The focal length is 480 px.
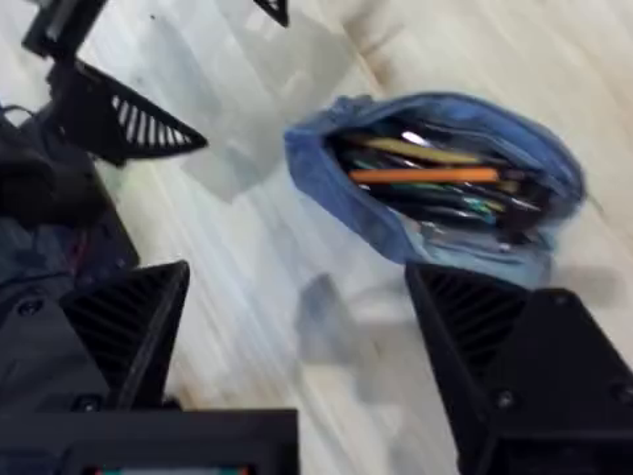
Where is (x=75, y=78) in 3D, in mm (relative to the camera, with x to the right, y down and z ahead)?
(-137, -90, 266)

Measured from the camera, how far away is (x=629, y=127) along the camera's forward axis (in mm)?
392

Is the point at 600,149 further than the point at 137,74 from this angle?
No

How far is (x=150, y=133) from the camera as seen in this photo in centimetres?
30.8

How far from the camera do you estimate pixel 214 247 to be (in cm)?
46.4

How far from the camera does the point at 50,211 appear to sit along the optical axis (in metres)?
0.437

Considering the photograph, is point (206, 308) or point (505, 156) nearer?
point (505, 156)

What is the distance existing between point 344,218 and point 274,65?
0.182 metres

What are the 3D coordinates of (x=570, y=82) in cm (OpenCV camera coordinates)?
(20.6, -12.6, 40.2)

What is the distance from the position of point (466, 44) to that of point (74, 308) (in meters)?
0.391

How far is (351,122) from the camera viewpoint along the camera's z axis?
34.2 centimetres

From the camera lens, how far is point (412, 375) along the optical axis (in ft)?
1.380

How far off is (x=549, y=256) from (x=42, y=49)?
35.4cm

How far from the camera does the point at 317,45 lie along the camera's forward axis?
44.8 cm

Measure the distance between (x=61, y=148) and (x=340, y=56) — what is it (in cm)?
30.2

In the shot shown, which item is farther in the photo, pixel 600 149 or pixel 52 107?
pixel 600 149

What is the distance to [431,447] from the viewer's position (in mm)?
415

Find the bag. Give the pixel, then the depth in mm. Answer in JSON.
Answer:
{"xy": [442, 185], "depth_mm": 381}
